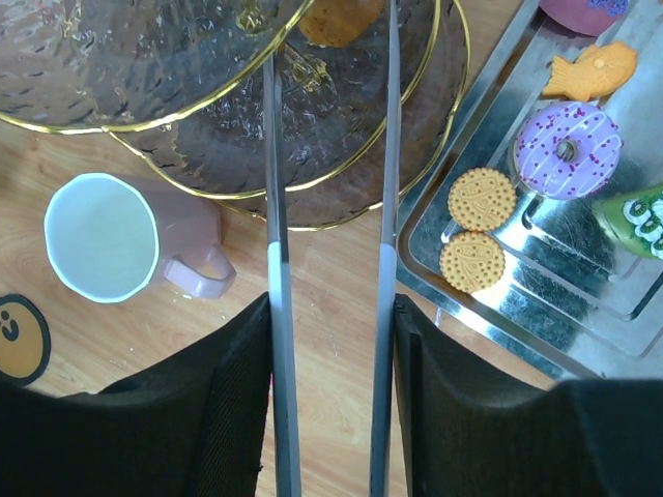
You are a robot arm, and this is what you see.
Which direction, right or left, do you sweep the purple doughnut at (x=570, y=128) to get it farther from the gripper, as the camera sees it? right
If the gripper shifted slightly right, as seen from its camera, would its distance to the purple doughnut become larger or smaller? smaller
When adding a border on one side to centre the tray at (x=601, y=313), which side is left without a border, right or left? left
Would the tray at (x=601, y=313) be on the left or right hand side of a person looking over the camera's shoulder? right
